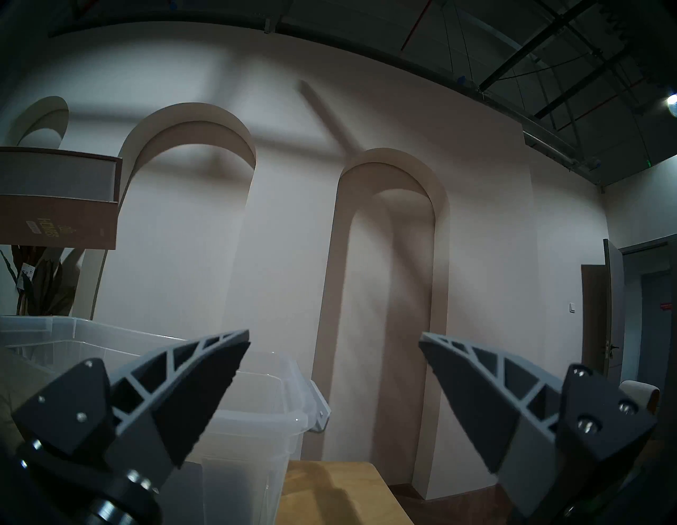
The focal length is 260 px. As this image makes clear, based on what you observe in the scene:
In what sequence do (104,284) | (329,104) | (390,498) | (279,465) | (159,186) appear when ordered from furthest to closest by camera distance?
1. (329,104)
2. (159,186)
3. (104,284)
4. (390,498)
5. (279,465)

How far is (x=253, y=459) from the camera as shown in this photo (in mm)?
173

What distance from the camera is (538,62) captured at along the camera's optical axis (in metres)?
2.958

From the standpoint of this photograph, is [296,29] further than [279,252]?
Yes

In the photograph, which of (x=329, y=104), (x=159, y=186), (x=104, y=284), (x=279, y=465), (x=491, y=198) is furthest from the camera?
(x=491, y=198)

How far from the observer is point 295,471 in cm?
44.6

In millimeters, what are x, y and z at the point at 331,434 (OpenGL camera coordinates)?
(-20, -1026, -1446)

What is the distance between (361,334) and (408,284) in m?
0.473

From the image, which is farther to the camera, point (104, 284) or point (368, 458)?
point (368, 458)

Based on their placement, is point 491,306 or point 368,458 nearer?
point 368,458

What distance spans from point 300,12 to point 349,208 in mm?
2991

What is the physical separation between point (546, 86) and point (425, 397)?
447.1 cm

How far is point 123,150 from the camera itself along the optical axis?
1.286 metres

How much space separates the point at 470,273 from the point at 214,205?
168.3cm

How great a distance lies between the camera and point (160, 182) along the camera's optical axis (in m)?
1.463

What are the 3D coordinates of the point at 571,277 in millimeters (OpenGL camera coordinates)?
(2319, -149, -2182)

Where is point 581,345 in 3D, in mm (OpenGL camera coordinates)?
(2416, -818, -2078)

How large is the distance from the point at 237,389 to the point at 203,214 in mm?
1343

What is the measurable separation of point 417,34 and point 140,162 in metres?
3.754

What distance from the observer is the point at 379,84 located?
1.770m

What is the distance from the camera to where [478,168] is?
184.9 centimetres

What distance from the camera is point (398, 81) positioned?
182.4cm

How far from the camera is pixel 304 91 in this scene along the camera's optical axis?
5.264 feet
